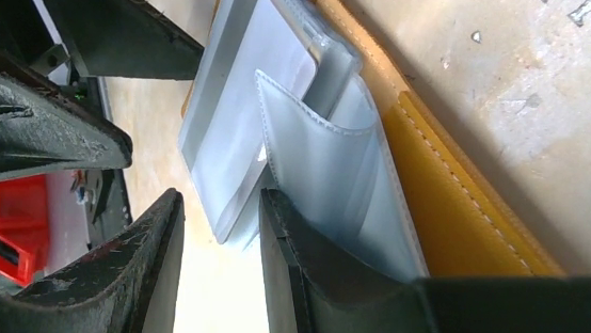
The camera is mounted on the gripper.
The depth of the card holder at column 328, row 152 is 0.105 m.
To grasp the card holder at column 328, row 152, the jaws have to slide right.
